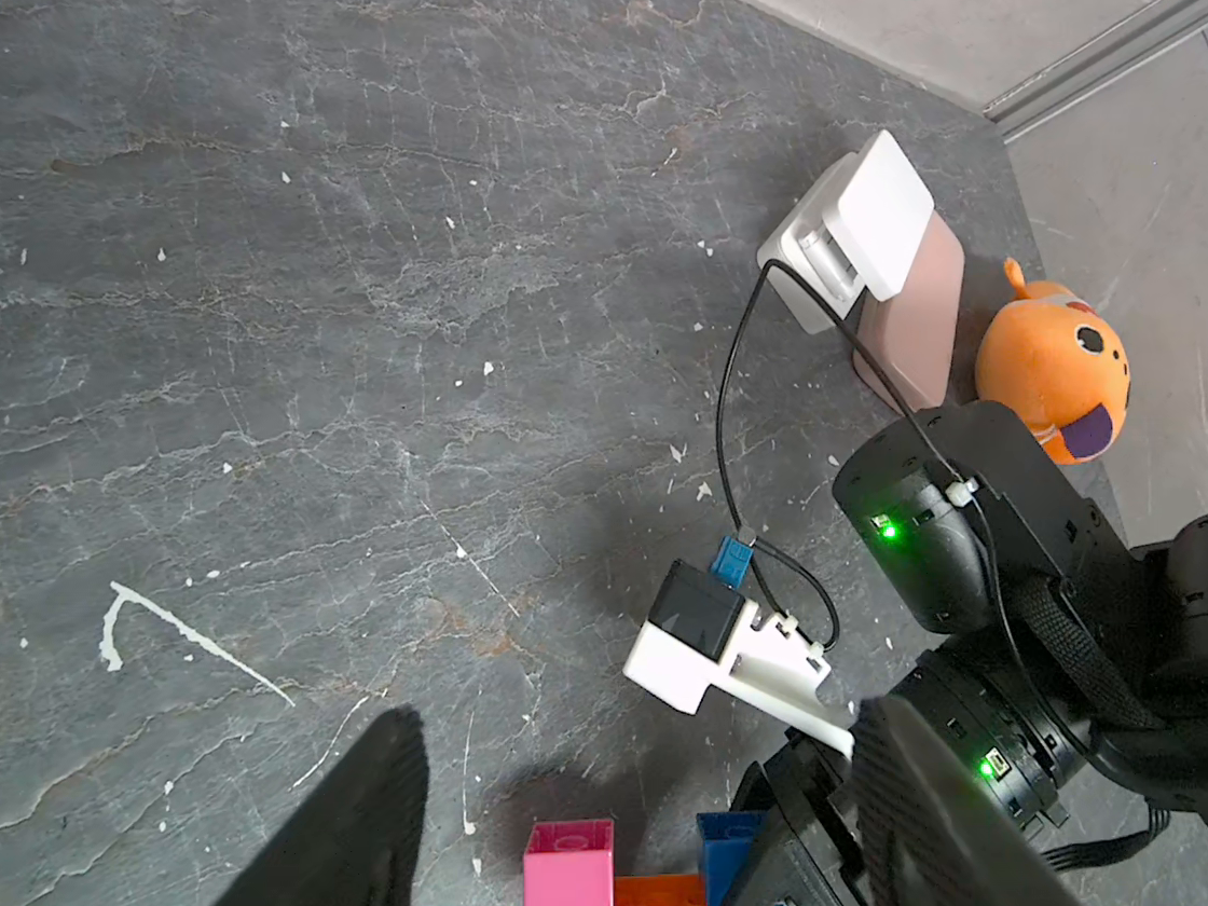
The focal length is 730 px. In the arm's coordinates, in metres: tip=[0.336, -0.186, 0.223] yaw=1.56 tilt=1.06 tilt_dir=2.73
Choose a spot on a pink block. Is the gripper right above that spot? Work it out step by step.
Pink block: pixel (570, 860)
Going straight down, the gripper lands at: (295, 741)
Gap right in the picture ≈ 0.083 m
Gap up in the picture ≈ -0.033 m
Picture right, in the arm's axes = (cos(yaw), sin(yaw)) = (cos(1.56), sin(1.56)) = (0.011, 1.000)
Picture up, in the arm's axes = (-sin(yaw), cos(yaw)) = (-1.000, 0.011)
Move = gap right × picture right + gap up × picture up = 0.083 × (0.011, 1.000) + (-0.033) × (-1.000, 0.011) = (0.034, 0.083) m
Goal = tip + move = (0.336, -0.186) + (0.034, 0.083) = (0.370, -0.103) m
Distance to move = √(0.034² + 0.083²) = 0.090 m
Lined up (within 0.02 m)? 0.090 ≥ 0.02, so no
